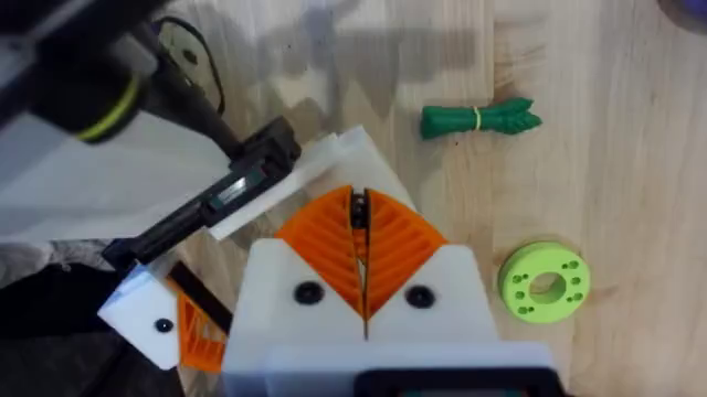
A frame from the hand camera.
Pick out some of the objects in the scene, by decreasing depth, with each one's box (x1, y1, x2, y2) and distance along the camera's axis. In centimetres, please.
1. lime green plastic disc: [498, 242, 590, 323]; 40.8 cm
2. green toy asparagus bundle: [421, 97, 542, 140]; 34.6 cm

